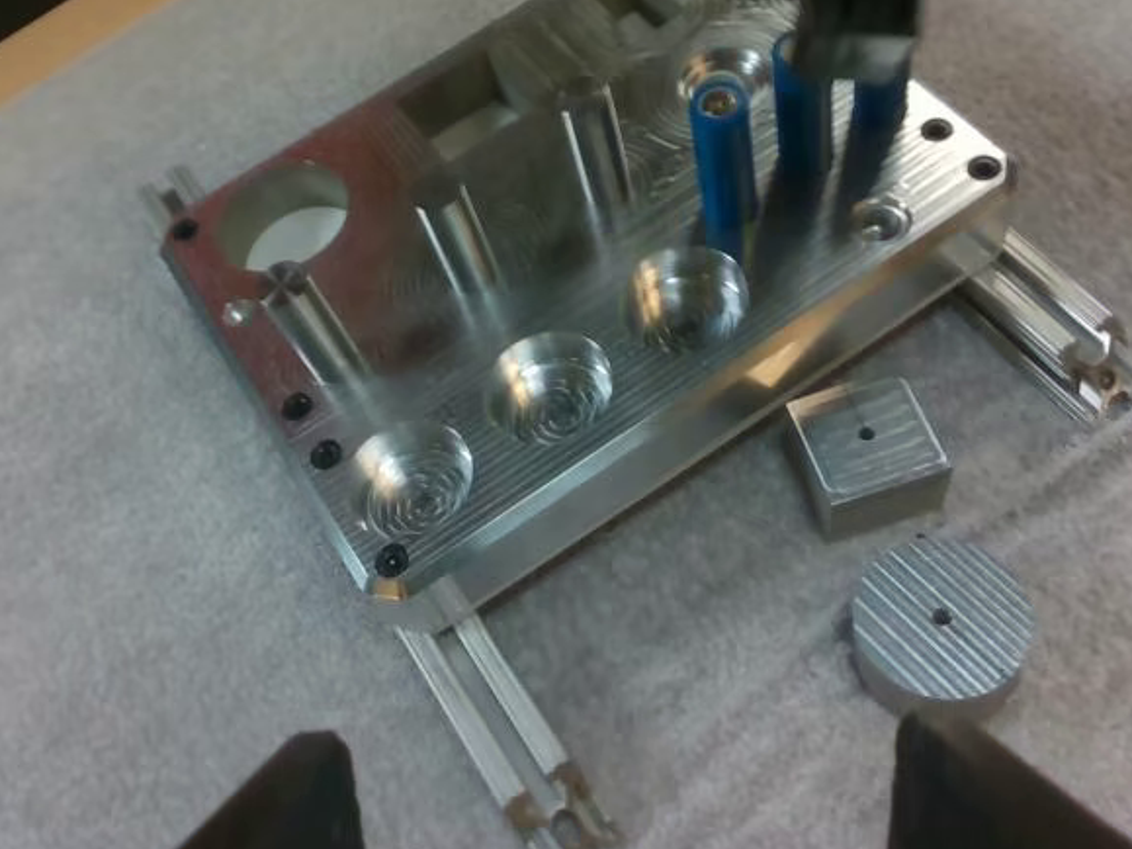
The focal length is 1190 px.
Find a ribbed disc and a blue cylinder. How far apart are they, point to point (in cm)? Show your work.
Ribbed disc: pixel (943, 617), depth ~ 34.4 cm
Blue cylinder: pixel (804, 98), depth ~ 36.5 cm
Gap across the image ~ 15.9 cm
Depth gap = 36.5 - 34.4 = 2.1 cm
Straight-line distance = sqrt(gap across the image**2 + depth gap**2) = sqrt(15.9**2 + 2.1**2) = 16.0 cm
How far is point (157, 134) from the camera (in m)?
0.548
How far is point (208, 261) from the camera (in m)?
0.426
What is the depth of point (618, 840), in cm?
35.6
